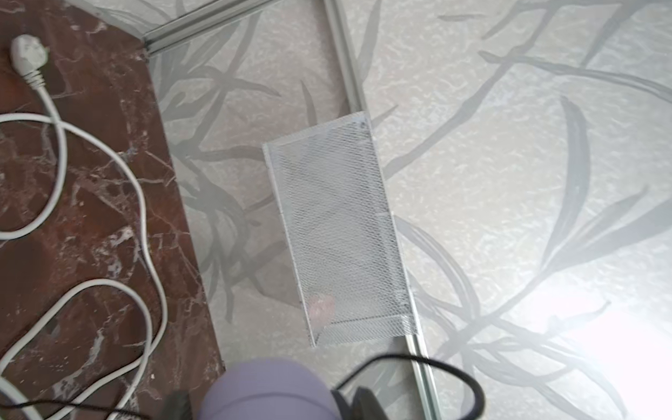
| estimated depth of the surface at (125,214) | 19.6 inches |
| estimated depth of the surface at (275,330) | 30.0 inches |
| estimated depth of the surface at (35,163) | 14.3 inches |
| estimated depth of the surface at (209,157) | 28.9 inches |
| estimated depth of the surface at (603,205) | 26.8 inches |
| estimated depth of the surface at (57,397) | 13.4 inches |
